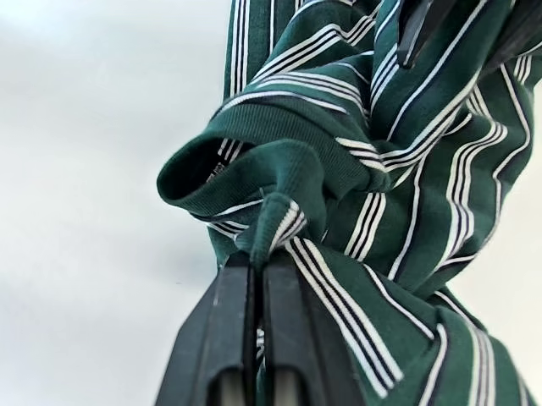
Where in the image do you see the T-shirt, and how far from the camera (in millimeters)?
[289, 178], 82 millimeters

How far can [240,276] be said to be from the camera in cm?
7.3

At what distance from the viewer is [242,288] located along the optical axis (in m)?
0.069

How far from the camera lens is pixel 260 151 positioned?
0.089 metres

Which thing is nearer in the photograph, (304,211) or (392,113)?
(304,211)

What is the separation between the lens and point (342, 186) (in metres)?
0.099

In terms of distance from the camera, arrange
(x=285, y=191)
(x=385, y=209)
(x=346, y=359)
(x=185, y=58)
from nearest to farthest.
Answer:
(x=346, y=359) → (x=285, y=191) → (x=385, y=209) → (x=185, y=58)

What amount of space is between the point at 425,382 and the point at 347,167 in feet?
0.231

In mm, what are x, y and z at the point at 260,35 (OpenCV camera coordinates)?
(-5, -106, 148)

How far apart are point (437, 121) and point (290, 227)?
83 mm

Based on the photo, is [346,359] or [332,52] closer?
[346,359]

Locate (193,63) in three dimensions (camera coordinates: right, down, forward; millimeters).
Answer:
(-47, -99, 161)

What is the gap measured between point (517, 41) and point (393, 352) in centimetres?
11.3

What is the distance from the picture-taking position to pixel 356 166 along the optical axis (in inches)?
3.83

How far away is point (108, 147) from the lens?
0.486 feet

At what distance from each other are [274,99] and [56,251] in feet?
0.449

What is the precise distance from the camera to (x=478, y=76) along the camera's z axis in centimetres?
9.8

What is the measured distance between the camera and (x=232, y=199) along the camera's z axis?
0.101 meters
